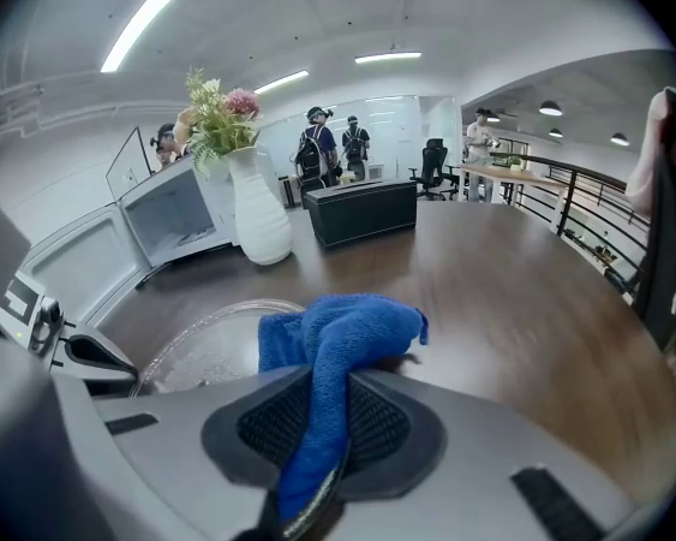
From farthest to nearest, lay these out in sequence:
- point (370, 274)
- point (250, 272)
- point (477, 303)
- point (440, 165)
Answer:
point (440, 165)
point (250, 272)
point (370, 274)
point (477, 303)

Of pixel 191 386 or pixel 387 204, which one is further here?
pixel 387 204

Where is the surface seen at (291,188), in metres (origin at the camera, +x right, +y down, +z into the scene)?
(-1.123, -2.016, 4.117)

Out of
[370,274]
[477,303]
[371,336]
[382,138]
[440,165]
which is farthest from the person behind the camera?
[382,138]

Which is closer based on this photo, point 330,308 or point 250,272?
point 330,308

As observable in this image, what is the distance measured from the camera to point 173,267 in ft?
1.408

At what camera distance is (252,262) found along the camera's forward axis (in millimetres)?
348

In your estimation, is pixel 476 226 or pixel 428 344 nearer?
pixel 428 344

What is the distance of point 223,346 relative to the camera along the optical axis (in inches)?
6.65

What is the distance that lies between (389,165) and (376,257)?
4.758 meters

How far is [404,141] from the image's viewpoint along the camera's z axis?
377.4 centimetres

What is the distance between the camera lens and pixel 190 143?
0.202 meters

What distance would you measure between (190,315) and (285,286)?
0.542 ft

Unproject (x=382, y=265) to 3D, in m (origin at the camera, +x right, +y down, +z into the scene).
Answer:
(0.067, -0.008, 0.269)

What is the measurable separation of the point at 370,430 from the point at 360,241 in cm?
30.8

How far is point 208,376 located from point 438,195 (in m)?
4.328

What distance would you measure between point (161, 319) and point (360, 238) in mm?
398

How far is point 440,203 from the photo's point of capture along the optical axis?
0.499 meters

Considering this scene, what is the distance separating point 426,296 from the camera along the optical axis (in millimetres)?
201

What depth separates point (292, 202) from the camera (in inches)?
166.81

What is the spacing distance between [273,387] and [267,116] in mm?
5723

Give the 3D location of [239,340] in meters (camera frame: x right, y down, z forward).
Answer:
(-0.108, 0.077, 0.175)

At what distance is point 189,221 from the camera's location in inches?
22.65
